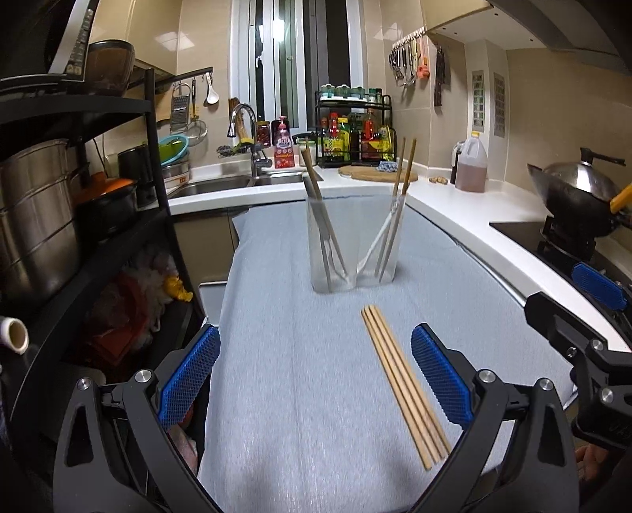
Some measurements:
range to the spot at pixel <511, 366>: 218mm.
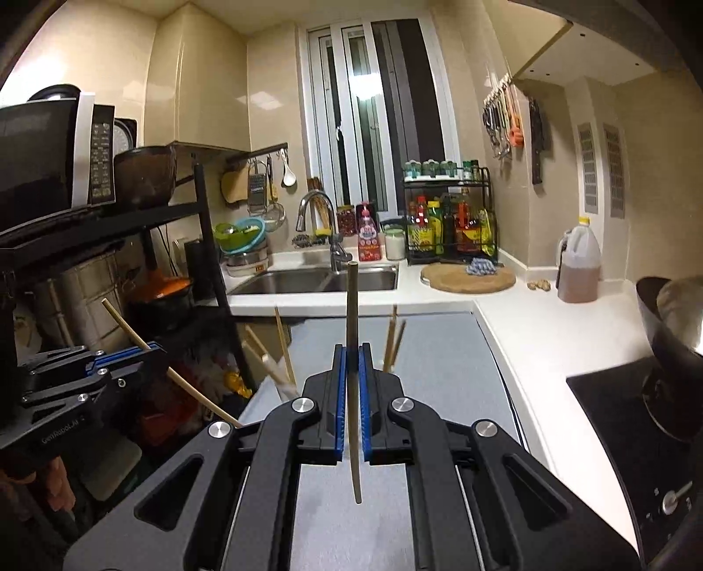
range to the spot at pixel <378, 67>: 1077mm.
